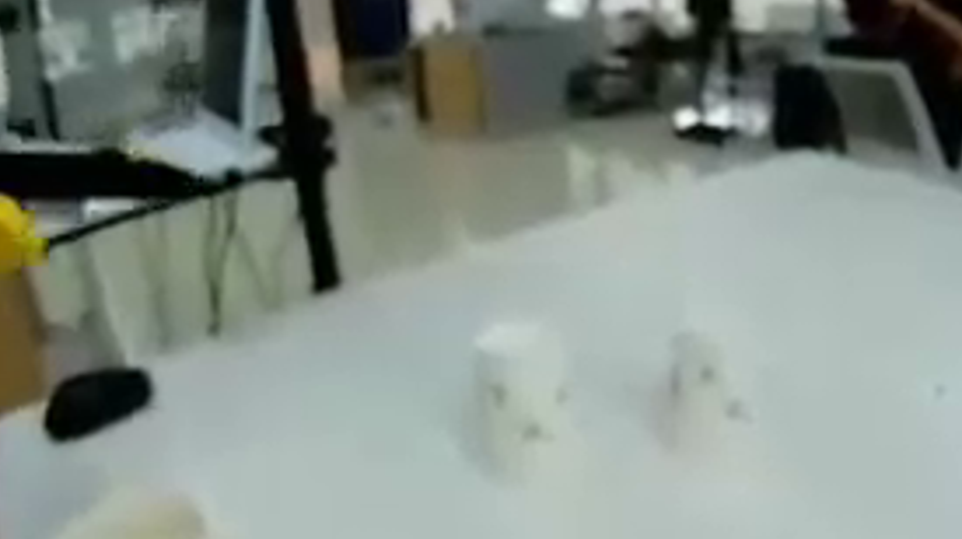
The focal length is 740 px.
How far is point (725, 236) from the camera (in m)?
0.784
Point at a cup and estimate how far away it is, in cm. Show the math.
Position in the image: (526, 428)
Endpoints: (510, 323), (531, 479)
Apparent span = sqrt((531 - 510)**2 + (479 - 323)**2) = 157 px
Real span ~ 9.0 cm
Depth = focal length * real span / apparent span = 740 * 9.0 / 157 = 42.4 cm
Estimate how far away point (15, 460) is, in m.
0.481
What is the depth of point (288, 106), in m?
0.754
